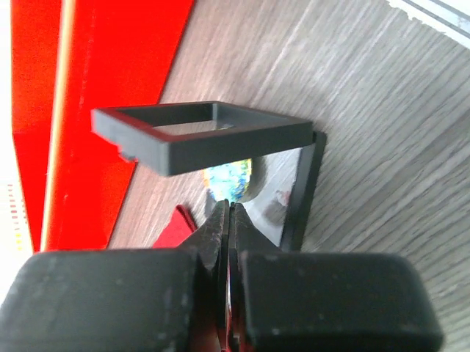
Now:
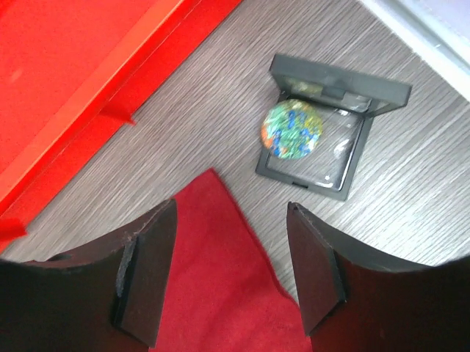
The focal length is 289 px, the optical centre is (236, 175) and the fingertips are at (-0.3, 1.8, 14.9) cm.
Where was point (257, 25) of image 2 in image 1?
[206, 34]
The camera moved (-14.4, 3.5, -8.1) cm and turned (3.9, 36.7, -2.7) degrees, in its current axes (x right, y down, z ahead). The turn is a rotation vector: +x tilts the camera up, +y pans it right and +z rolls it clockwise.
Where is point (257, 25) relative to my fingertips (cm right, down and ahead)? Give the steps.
Same point in image 1: (206, 34)
Lens distortion: small
Without the rotation = (206, 34) rotated by (-3.9, -36.7, 2.7) degrees = (-14, 10)
Parallax in x = -14 − 257 = -271 px
Pixels from centre = -14 − 236 = -250 px
Depth = (focal length × move right − pixels from centre × move ahead) ÷ parallax = (289 × (-14.4) − (-250) × (-8.1)) ÷ (-271) = (-4161.6 − 2025) ÷ (-271) = -6186.6 ÷ (-271) = 22.8 cm
Right of the camera ≈ 1.7 cm
Down from the camera ≈ -12.0 cm
From the fingertips = (right, down, depth) − fingertips = (1.7, -12.0, 22.8) − (-0.3, 1.8, 14.9) = (2.0, -13.8, 7.9) cm
Between the fingers? no
